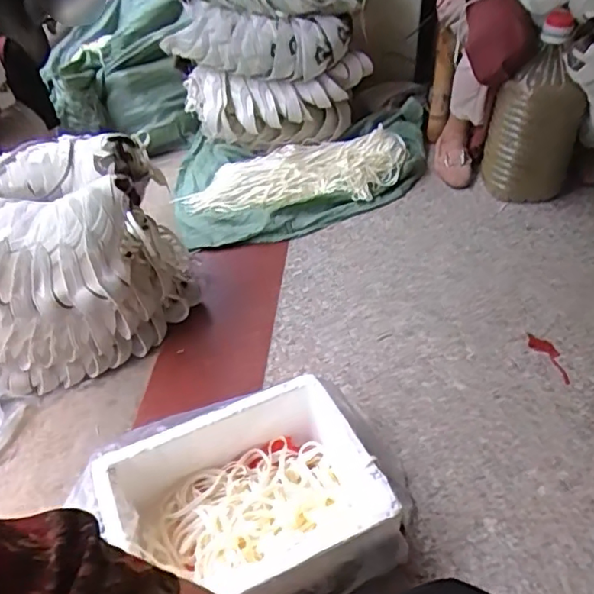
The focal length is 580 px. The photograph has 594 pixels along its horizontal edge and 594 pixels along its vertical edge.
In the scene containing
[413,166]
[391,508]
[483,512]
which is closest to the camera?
[391,508]

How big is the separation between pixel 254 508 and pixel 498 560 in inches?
13.93

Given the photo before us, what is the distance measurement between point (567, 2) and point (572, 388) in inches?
30.21

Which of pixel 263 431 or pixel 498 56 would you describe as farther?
pixel 498 56

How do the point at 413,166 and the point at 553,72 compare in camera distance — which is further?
the point at 413,166

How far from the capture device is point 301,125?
4.950 ft

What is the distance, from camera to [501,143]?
52.68 inches

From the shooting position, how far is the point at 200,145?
174.4cm

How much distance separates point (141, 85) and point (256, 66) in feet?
1.516

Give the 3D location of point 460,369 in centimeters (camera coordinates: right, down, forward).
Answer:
(30.1, 13.3, 107.7)

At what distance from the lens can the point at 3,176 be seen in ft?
3.736

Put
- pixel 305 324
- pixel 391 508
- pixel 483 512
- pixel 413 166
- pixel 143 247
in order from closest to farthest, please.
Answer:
pixel 391 508, pixel 483 512, pixel 143 247, pixel 305 324, pixel 413 166

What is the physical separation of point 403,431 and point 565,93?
0.797 metres

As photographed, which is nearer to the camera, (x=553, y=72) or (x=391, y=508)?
(x=391, y=508)

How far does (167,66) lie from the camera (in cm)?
167.7

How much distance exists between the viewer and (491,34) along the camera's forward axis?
1.221 metres

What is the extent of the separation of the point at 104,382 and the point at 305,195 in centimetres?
65.7

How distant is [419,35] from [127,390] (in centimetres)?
118.9

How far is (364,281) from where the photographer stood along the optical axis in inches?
49.64

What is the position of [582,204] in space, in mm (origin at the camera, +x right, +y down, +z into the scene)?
(678, -219, 1386)

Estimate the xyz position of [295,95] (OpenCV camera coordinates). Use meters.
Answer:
(-0.005, -0.498, 1.443)

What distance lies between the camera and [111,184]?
0.981 m

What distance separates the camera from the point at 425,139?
1580 millimetres
